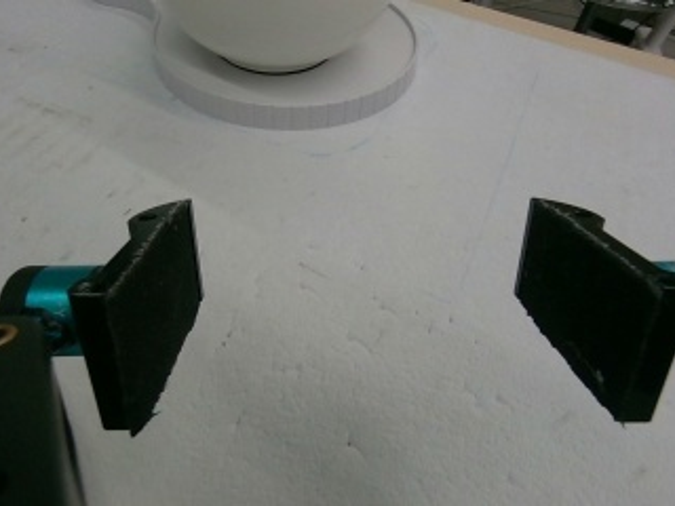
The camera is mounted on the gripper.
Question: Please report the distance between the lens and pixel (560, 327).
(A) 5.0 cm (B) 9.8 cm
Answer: (B)

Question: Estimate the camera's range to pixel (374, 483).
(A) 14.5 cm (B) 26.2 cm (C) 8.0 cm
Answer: (A)

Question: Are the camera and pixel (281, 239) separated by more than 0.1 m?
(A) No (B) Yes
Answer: (B)

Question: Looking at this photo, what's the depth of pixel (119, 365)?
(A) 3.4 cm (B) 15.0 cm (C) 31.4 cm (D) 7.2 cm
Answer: (D)

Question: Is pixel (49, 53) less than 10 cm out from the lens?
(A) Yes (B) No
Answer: (B)

